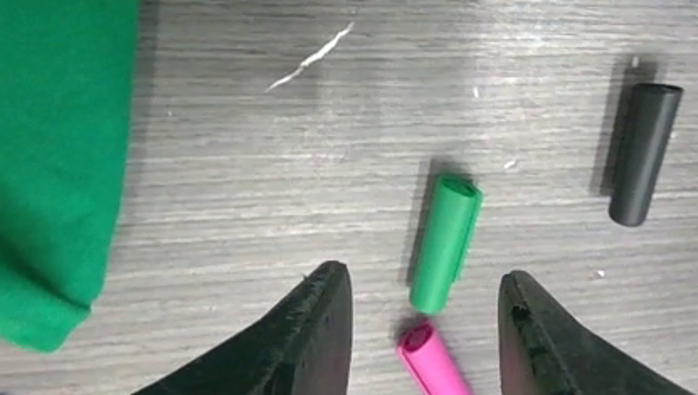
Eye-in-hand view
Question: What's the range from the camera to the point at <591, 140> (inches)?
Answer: Approximately 7.6 in

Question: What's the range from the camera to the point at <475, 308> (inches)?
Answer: Approximately 8.7 in

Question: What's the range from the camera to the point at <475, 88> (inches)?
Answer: Approximately 7.1 in

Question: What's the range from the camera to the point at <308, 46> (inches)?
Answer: Approximately 6.7 in

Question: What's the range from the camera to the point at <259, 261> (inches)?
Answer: Approximately 8.0 in

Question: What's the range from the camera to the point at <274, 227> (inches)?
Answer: Approximately 7.8 in

